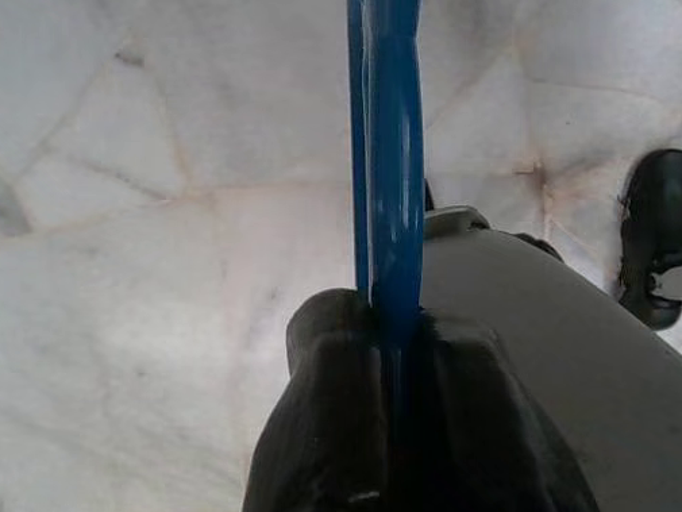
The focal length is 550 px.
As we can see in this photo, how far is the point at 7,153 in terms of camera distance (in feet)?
2.11

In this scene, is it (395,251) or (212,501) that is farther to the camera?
(212,501)

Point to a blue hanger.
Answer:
(388, 130)

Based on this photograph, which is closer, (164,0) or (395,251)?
(395,251)

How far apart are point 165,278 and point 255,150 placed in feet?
0.63

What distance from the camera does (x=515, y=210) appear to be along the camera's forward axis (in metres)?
0.61

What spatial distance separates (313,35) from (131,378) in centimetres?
46.9

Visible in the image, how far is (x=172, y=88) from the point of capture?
2.010 ft

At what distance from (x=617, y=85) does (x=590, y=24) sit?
0.223 feet

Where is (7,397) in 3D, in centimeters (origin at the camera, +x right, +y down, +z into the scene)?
(-43.9, 18.7, 71.0)

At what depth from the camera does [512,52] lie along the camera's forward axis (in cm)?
56.6

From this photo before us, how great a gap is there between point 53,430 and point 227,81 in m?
0.51

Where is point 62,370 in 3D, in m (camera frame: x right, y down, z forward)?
(-0.358, 0.148, 0.695)

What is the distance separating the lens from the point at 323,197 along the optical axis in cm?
62.1

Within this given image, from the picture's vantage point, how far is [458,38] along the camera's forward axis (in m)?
0.56

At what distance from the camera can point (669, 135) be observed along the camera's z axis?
1.880ft

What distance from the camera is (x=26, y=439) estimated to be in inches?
28.43
